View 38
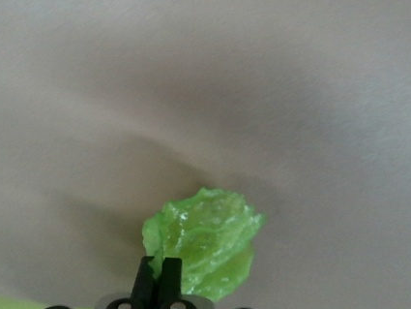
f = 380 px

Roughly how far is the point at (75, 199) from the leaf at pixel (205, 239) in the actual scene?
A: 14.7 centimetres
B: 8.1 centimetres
B
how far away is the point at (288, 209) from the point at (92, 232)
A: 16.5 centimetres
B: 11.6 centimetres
B
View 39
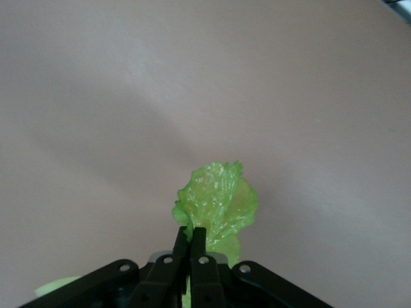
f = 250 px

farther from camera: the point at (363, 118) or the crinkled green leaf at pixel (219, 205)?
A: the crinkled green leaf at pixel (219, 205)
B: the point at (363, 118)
B
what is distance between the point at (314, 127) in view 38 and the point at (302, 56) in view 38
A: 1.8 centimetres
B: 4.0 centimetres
B
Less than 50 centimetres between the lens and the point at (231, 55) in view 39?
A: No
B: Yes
B
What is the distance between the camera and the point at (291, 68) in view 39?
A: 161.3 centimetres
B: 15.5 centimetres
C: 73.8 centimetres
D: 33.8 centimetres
D
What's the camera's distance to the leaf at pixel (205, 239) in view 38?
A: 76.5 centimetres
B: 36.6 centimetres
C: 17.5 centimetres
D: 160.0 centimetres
C
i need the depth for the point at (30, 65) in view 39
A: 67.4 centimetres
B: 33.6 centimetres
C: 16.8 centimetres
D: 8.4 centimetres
B
